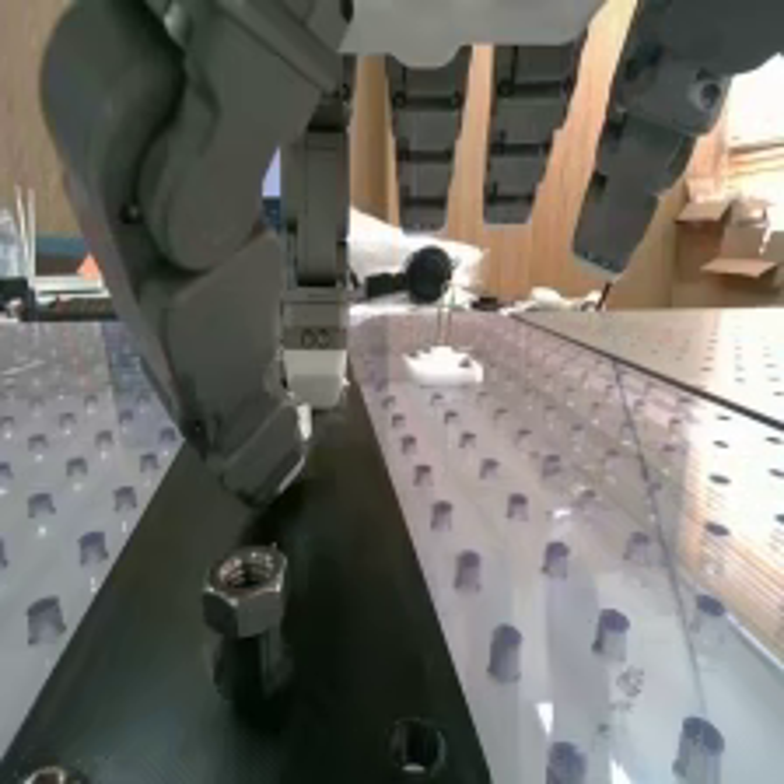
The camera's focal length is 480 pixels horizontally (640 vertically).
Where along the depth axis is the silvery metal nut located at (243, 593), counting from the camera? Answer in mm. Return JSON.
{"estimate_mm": 76}

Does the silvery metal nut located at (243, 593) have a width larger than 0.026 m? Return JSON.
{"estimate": false}

